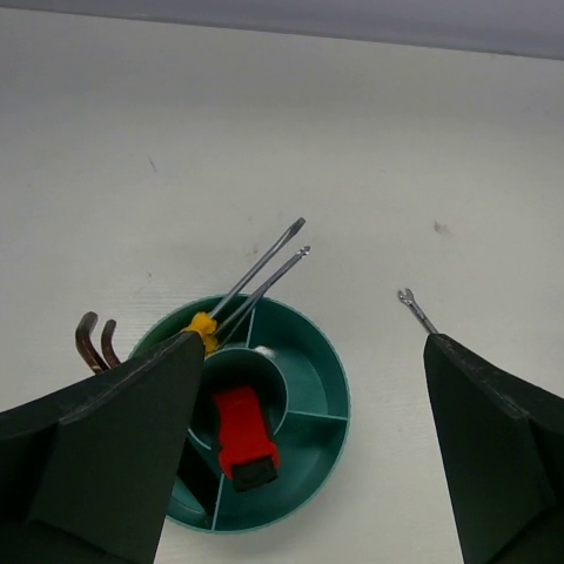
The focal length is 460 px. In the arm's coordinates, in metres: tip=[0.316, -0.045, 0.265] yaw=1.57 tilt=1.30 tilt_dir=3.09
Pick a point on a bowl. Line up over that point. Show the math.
Bowl: pixel (344, 405)
Going straight down, the gripper lands at: (274, 411)
Error right in the picture ≈ 0.051 m
Error up in the picture ≈ 0.010 m
Picture right, in the arm's axes = (cos(yaw), sin(yaw)) = (cos(1.57), sin(1.57)) = (0.001, 1.000)
Picture up, in the arm's axes = (-sin(yaw), cos(yaw)) = (-1.000, 0.001)
Move = error right × picture right + error up × picture up = 0.051 × (0.001, 1.000) + 0.010 × (-1.000, 0.001) = (-0.010, 0.051) m
New position = tip + move = (0.316, -0.045) + (-0.010, 0.051) = (0.306, 0.006) m
Length of the move = √((-0.010)² + 0.051²) = 0.052 m
Lined up before moving (within 0.02 m)? 0.052 ≥ 0.02, so no
